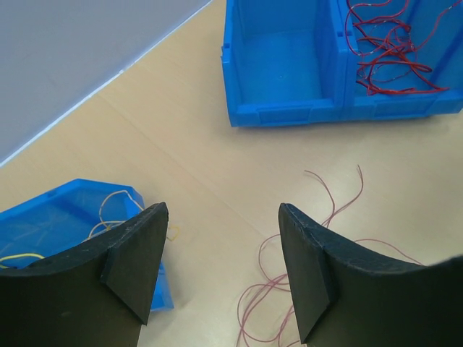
gripper pushed 200 mm where it points... still short of the blue bin at pixel 51,223?
Answer: no
How far is the blue bin at pixel 51,223 displaced sideways from the gripper fingers? Give it in millimeters. No need to be exact.
Answer: left 208 mm
